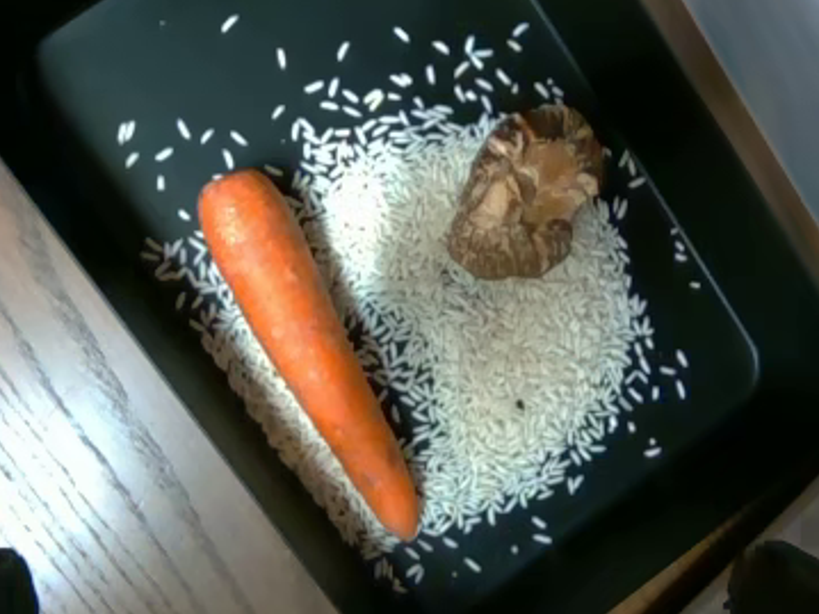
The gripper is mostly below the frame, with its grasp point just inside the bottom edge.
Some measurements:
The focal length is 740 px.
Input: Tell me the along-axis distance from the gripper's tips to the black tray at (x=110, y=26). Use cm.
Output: approximately 19.3cm
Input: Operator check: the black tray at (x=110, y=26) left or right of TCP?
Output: left
